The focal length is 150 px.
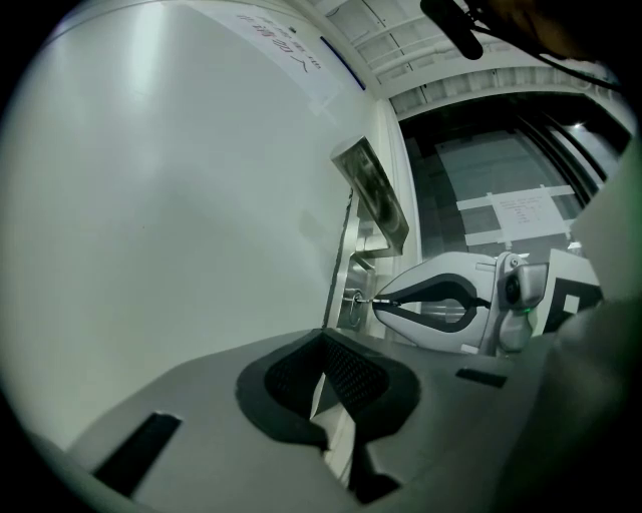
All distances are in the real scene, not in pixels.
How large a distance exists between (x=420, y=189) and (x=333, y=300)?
69.3 centimetres

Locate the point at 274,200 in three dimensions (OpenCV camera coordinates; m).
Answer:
(-0.037, -0.043, 0.111)

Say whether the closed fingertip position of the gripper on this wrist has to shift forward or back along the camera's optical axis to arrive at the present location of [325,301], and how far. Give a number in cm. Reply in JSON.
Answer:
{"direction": "forward", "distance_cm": 3.2}

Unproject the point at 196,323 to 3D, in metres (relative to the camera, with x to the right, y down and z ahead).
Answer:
(-0.070, 0.037, 0.065)

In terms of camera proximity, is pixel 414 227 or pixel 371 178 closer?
pixel 371 178

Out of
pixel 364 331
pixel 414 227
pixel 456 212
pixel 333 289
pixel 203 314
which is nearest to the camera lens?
pixel 203 314

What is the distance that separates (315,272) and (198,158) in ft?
0.407

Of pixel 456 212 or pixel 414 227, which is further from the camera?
pixel 456 212

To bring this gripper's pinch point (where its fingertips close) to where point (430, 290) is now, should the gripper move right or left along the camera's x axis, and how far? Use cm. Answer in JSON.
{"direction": "right", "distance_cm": 9.4}

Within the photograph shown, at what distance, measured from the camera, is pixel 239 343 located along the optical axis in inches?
3.16

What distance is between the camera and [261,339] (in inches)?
3.64

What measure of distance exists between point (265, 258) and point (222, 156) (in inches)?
3.05

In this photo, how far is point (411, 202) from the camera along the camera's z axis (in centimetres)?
32.0

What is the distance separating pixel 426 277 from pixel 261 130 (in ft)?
0.652

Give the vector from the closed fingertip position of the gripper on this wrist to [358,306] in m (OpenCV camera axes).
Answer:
(0.032, 0.003, 0.053)

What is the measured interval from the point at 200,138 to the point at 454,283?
0.227m

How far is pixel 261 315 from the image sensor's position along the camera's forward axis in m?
0.094

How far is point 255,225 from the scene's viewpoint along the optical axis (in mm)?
98

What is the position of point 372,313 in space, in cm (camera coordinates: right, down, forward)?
(6.6, 7.6, 18.8)

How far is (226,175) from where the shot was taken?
8.4 centimetres

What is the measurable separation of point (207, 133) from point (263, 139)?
4.6 cm

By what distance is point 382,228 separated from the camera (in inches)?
4.93

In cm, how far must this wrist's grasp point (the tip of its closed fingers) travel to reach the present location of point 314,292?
3.5

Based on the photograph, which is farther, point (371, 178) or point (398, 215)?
point (398, 215)

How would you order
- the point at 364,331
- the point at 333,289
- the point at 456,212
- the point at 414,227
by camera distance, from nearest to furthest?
the point at 333,289, the point at 364,331, the point at 414,227, the point at 456,212

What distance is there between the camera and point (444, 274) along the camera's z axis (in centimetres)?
11.6

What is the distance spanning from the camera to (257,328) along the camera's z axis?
0.091 meters
